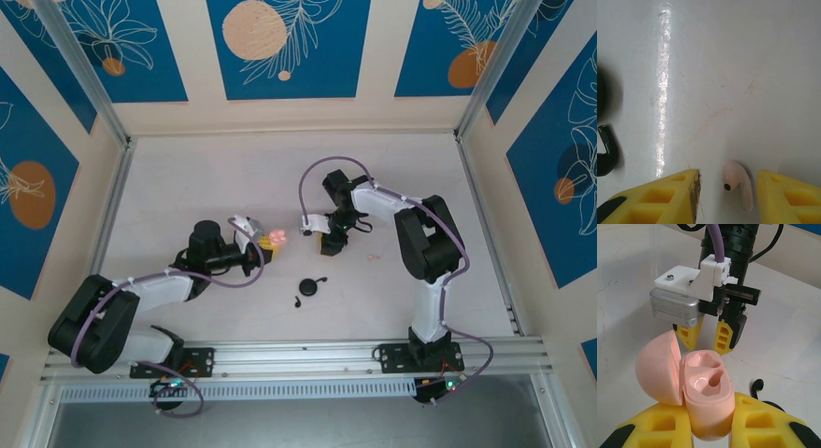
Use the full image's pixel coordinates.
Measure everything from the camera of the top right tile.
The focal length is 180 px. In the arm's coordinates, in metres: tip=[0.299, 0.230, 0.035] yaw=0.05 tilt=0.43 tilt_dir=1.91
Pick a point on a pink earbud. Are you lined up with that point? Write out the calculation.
Pink earbud: pixel (736, 174)
Where the gripper would land: (731, 168)
Error right in the picture ≈ 0.003 m
Error up in the picture ≈ -0.003 m
Picture right, in the arm's axes = (cos(yaw), sin(yaw)) = (cos(0.05), sin(0.05)) = (0.999, 0.050)
Picture up, in the arm's axes = (-sin(yaw), cos(yaw)) = (-0.050, 0.999)
Move = error right · picture right + error up · picture up = 0.003 · (0.999, 0.050) + (-0.003) · (-0.050, 0.999) = (0.003, -0.003) m
New position = tip + move = (0.299, 0.230) + (0.003, -0.003) = (0.302, 0.227) m
Distance to move = √(0.003² + (-0.003)²) = 0.004 m
Lined up (within 0.02 m)? 0.004 < 0.02, so yes
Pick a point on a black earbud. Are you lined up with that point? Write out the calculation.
Black earbud: pixel (601, 156)
Where the gripper would land: (731, 168)
Error right in the picture ≈ -0.085 m
Error up in the picture ≈ 0.002 m
Picture right, in the arm's axes = (cos(yaw), sin(yaw)) = (cos(0.05), sin(0.05)) = (0.999, 0.050)
Picture up, in the arm's axes = (-sin(yaw), cos(yaw)) = (-0.050, 0.999)
Move = error right · picture right + error up · picture up = -0.085 · (0.999, 0.050) + 0.002 · (-0.050, 0.999) = (-0.085, -0.002) m
New position = tip + move = (0.299, 0.230) + (-0.085, -0.002) = (0.214, 0.228) m
Distance to move = √((-0.085)² + (-0.002)²) = 0.085 m
Lined up (within 0.02 m)? 0.085 ≥ 0.02, so no
